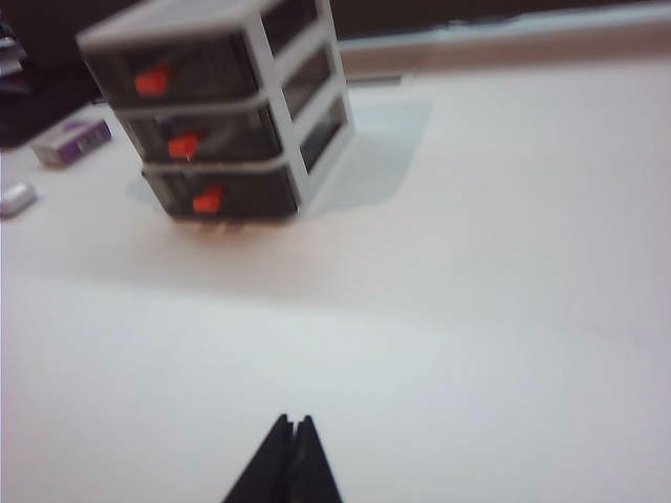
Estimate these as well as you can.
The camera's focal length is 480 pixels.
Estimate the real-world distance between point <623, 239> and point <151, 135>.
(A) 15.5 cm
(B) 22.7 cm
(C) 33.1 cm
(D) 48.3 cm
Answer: (C) 33.1 cm
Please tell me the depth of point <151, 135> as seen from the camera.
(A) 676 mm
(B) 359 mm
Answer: (B) 359 mm
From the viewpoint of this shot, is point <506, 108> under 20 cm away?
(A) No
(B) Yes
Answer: (A) No
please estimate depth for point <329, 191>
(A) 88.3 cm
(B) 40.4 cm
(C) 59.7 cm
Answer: (B) 40.4 cm
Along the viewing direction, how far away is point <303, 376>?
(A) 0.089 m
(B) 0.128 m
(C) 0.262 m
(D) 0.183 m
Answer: (C) 0.262 m
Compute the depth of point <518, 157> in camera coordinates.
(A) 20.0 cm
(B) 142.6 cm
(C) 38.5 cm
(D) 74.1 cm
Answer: (C) 38.5 cm
